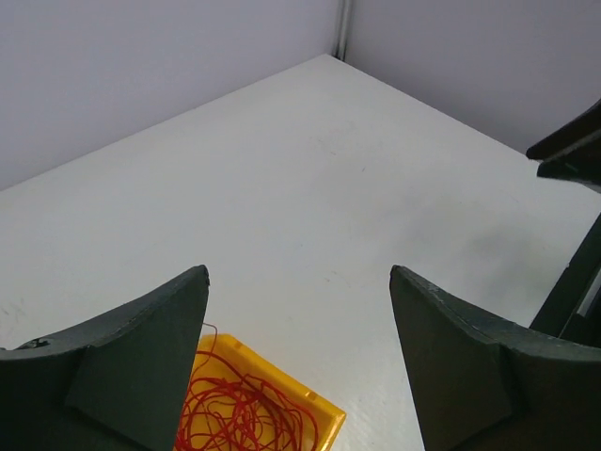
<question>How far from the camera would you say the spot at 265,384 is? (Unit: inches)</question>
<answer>Approximately 14.2 in.</answer>
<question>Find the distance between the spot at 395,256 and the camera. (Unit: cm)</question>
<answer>Approximately 54.5 cm.</answer>
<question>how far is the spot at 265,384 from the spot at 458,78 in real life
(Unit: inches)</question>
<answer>Approximately 29.7 in.</answer>
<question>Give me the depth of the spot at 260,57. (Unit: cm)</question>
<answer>Approximately 81.6 cm.</answer>
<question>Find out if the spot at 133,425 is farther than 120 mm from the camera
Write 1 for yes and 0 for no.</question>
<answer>0</answer>
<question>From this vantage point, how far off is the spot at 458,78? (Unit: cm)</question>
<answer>Approximately 80.5 cm.</answer>
